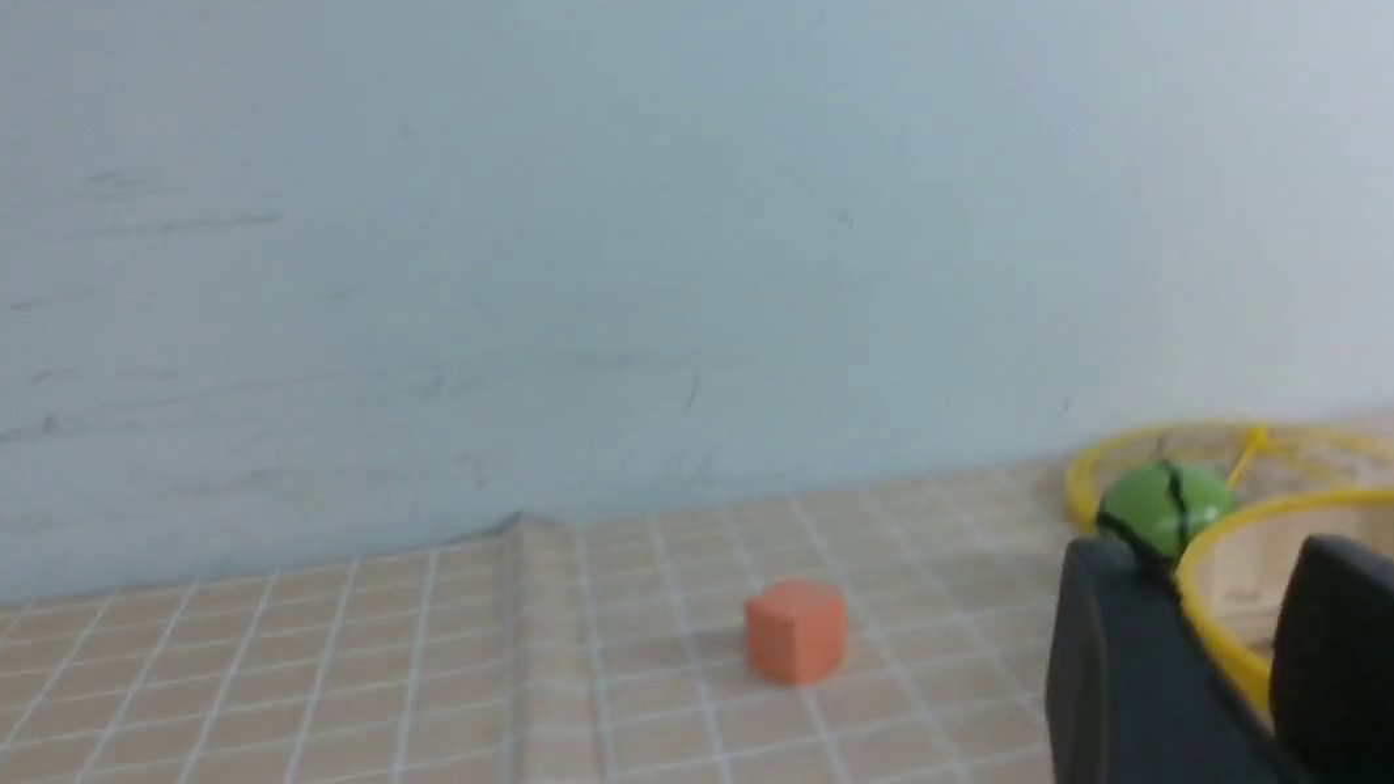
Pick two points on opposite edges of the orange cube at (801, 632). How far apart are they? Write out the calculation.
Physical span: about 4.2 cm
Edge pixels: (745, 632), (846, 632)
Span in the image = 846 - 745 = 101 px
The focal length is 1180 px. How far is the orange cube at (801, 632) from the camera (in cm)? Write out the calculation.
Distance = focal length * physical span / span in the image = 1180 * 4.2 / 101 = 49.1 cm
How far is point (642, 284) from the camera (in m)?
0.630
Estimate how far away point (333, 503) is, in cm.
62.8
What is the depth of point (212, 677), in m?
0.516
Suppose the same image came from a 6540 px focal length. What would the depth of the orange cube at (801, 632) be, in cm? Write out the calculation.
Distance = focal length * physical span / span in the image = 6540 * 4.2 / 101 = 272.0 cm
